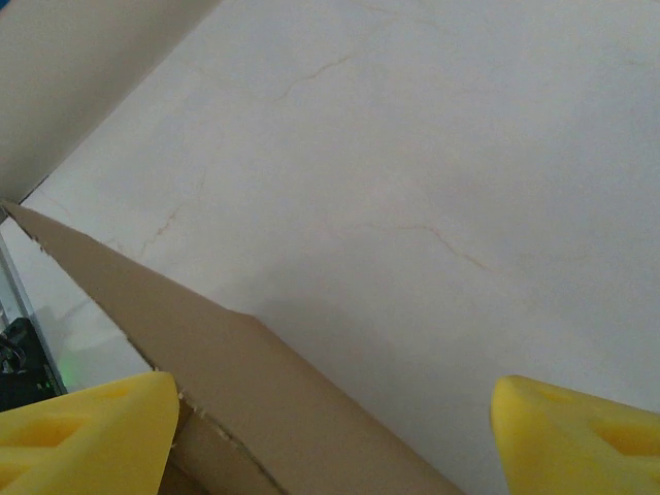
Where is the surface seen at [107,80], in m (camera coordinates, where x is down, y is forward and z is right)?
(-0.227, 0.547, -0.300)

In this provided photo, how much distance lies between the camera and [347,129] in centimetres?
41.9

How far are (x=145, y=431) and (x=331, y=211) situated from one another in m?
0.333

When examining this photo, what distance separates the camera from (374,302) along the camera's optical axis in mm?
368

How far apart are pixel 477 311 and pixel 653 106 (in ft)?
0.737

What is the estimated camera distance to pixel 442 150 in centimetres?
38.2

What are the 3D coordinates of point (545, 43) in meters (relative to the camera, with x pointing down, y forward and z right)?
(-0.191, 0.375, 0.203)

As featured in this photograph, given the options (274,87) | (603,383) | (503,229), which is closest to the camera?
(603,383)

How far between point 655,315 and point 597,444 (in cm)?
31.4

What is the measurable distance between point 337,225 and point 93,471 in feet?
1.121

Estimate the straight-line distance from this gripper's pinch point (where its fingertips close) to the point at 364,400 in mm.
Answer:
277

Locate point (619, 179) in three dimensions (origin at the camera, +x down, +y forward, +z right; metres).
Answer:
(-0.056, 0.330, 0.239)

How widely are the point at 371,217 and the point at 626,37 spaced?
0.273m

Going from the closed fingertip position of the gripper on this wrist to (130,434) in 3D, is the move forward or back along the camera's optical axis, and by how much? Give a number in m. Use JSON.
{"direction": "back", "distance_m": 0.019}

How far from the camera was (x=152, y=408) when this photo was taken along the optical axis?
0.271ft

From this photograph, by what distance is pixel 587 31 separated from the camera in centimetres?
36.6

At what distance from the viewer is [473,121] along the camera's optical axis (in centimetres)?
37.9

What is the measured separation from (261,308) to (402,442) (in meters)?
0.176

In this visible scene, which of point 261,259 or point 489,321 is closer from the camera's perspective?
point 489,321

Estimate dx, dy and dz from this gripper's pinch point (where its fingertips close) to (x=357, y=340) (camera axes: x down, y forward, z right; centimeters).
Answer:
(5.0, 27.1, 2.5)

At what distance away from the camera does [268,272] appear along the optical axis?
40.8cm

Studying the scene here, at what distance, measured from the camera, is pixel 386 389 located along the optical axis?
34.8 centimetres

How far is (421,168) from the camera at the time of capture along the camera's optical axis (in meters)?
0.384

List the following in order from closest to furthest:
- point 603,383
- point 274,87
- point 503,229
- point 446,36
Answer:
point 603,383 → point 503,229 → point 446,36 → point 274,87

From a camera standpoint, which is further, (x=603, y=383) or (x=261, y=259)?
(x=261, y=259)

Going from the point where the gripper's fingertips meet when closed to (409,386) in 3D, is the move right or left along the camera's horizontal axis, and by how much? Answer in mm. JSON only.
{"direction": "right", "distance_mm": 68}

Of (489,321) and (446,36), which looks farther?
(446,36)
